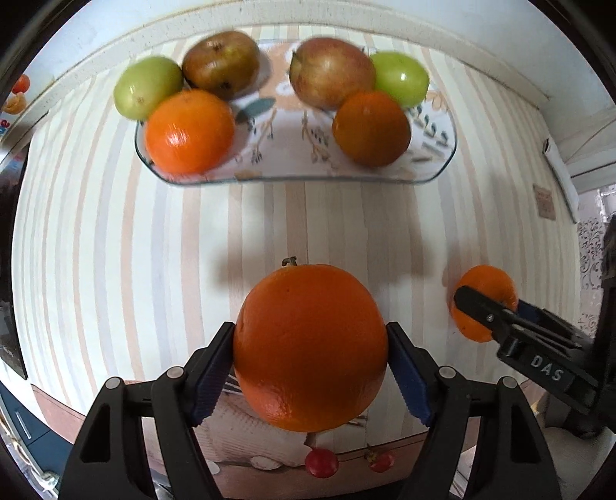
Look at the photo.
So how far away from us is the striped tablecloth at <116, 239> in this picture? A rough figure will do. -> Close to 16 centimetres.
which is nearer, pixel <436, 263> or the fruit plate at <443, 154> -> The fruit plate at <443, 154>.
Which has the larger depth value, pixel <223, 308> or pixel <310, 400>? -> Pixel <223, 308> is farther.
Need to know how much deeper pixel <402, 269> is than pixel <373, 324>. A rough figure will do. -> Around 9 centimetres, I think.
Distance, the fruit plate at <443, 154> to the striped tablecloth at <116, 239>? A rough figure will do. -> Around 30 centimetres, point to point.
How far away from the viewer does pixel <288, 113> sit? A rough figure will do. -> 17 centimetres.
